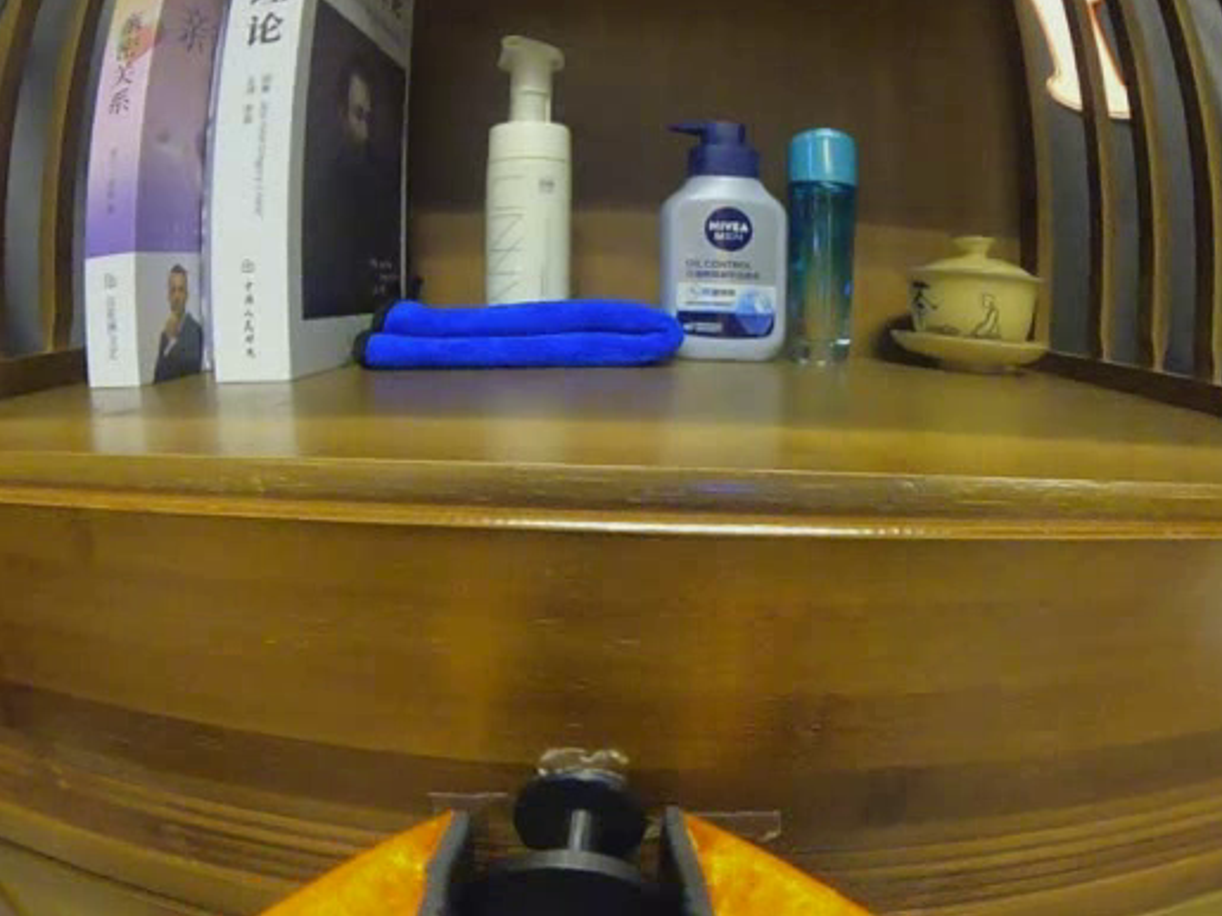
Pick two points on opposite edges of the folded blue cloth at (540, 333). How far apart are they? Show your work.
True span ≈ 13.4 cm
Edge pixels: (366, 335), (684, 332)
Apparent span = √((684 - 366)² + (335 - 332)²) = 318 px
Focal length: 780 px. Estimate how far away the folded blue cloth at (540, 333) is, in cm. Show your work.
Depth = focal length · true span / apparent span = 780 · 13.4 / 318 = 32.9 cm
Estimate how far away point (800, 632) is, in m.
0.13
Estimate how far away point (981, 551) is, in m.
0.12
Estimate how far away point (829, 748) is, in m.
0.14
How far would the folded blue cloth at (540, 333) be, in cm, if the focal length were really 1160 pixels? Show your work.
Depth = focal length · true span / apparent span = 1160 · 13.4 / 318 = 48.9 cm
